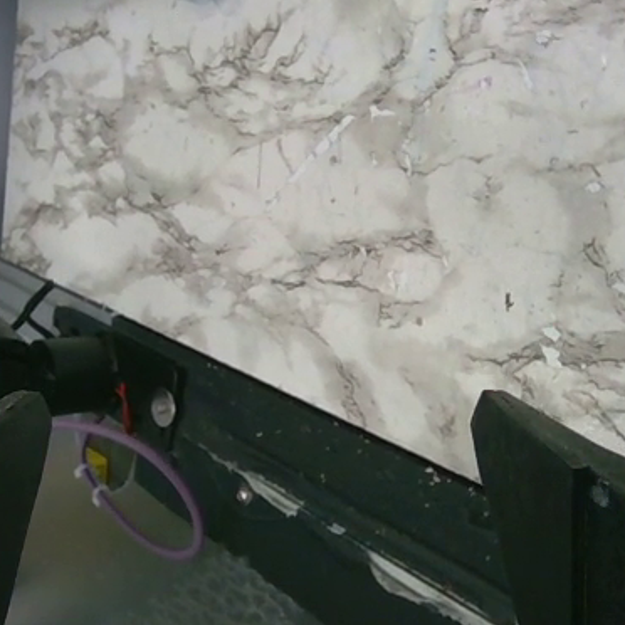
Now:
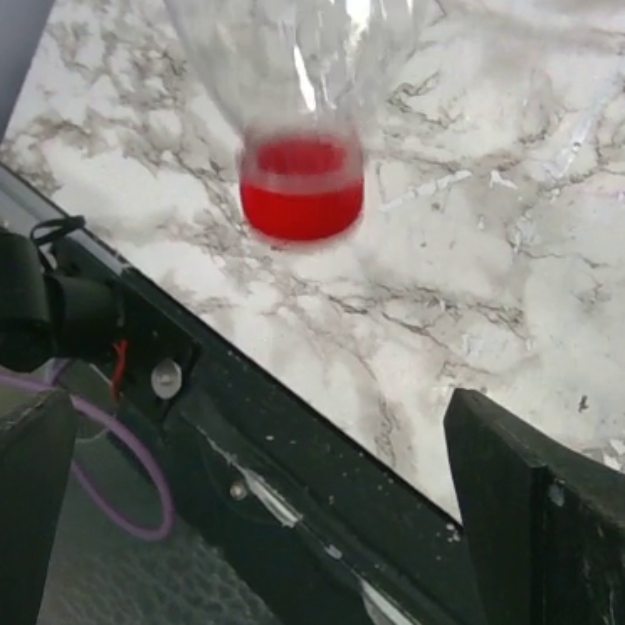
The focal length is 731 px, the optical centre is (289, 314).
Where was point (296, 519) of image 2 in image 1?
[298, 507]
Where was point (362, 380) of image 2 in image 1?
[317, 350]
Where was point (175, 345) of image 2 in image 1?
[163, 373]
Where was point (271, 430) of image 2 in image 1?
[258, 427]
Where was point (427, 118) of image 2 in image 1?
[305, 81]
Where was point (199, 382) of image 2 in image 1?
[191, 401]
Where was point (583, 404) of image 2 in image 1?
[508, 301]
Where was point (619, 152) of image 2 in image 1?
[469, 42]
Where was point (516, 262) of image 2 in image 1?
[413, 185]
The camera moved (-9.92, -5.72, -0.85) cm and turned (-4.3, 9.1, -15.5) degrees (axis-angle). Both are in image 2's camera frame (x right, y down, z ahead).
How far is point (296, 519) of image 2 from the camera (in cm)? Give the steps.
Match in image 1: (298, 507)
Lens distortion: small
With the camera's turn undone = (298, 507) rotated by (4.3, -9.1, 15.5) degrees = (138, 432)
Disparity in x = 138 − 296 = -158 px
Pixels from centre = 138 − 289 = -151 px
Depth = (focal length × move right − pixels from centre × move ahead) ÷ disparity = (731 × (-9.92) − (-151) × (-0.85)) ÷ (-158) = (-7251.52 − 128.35) ÷ (-158) = -7379.87 ÷ (-158) = 46.7 cm
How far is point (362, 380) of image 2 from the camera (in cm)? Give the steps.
Match in image 1: (317, 350)
Lens distortion: small
With the camera's turn undone = (317, 350) rotated by (4.3, -9.1, 15.5) degrees = (199, 286)
Disparity in x = 199 − 362 = -163 px
Pixels from centre = 199 − 289 = -90 px
Depth = (focal length × move right − pixels from centre × move ahead) ÷ disparity = (731 × (-9.92) − (-90) × (-0.85)) ÷ (-163) = (-7251.52 − 76.5) ÷ (-163) = -7328.02 ÷ (-163) = 45.0 cm
